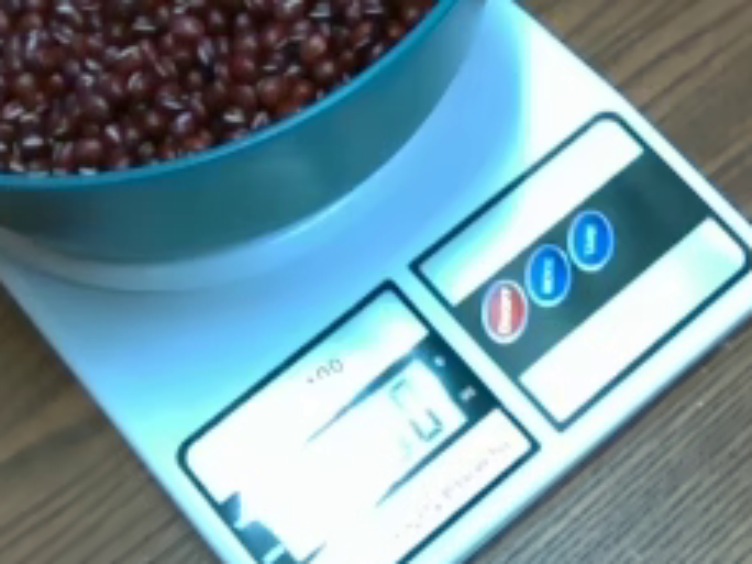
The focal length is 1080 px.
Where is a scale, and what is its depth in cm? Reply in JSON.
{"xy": [357, 377], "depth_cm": 25.7}
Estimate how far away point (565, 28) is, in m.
0.310
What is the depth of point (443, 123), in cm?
27.5
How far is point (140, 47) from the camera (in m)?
0.245
